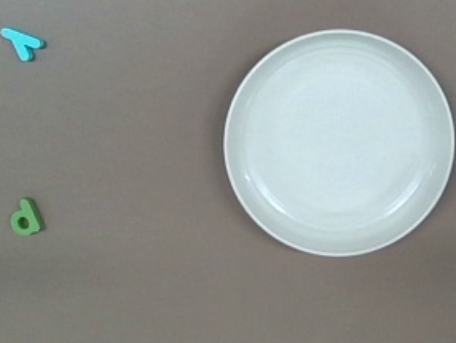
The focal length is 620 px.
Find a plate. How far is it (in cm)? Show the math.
Pixel: (338, 136)
Endpoints: (224, 143), (453, 143)
Apparent size = 453 - 224 = 229 px
True size ~ 19.8 cm
Distance from the camera = focal length * true size / apparent size = 620 * 19.8 / 229 = 53.6 cm
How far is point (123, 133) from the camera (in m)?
0.553
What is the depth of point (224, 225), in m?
0.569
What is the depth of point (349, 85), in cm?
54.1
